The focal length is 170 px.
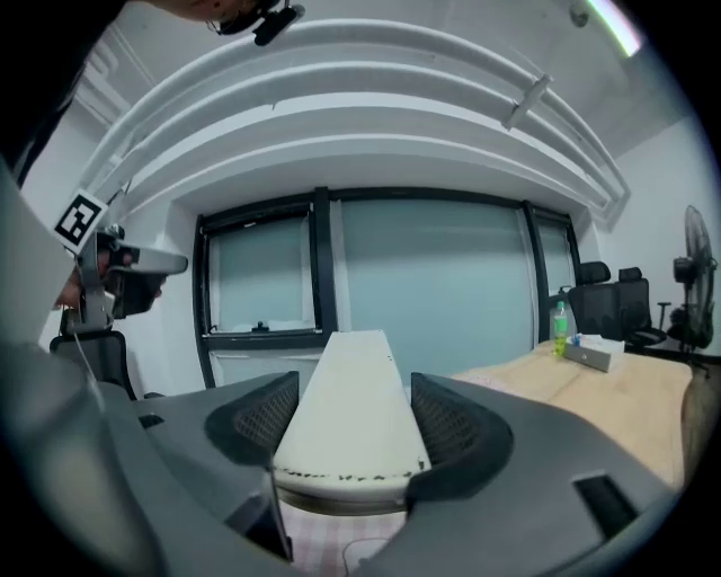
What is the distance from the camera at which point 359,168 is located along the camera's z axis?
2.595 feet

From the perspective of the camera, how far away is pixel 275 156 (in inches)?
26.73

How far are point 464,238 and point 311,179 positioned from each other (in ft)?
3.48

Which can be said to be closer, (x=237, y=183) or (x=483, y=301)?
(x=237, y=183)

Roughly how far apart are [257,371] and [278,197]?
1.11 meters

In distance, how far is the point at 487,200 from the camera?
1.03 metres

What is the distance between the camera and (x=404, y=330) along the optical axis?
100.3 centimetres

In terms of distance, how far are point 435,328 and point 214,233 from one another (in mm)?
1600

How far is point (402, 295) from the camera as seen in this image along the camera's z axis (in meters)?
1.01

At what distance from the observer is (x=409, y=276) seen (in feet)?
3.36

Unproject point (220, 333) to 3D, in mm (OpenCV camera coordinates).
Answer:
(-928, 293, 932)

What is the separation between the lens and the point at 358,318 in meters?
1.00

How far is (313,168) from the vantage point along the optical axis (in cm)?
74.8

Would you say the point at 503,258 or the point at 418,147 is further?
the point at 503,258

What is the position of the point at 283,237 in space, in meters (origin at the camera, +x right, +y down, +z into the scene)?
(-0.477, -0.326, 0.992)

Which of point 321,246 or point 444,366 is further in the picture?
point 444,366

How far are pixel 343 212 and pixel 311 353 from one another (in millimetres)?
889
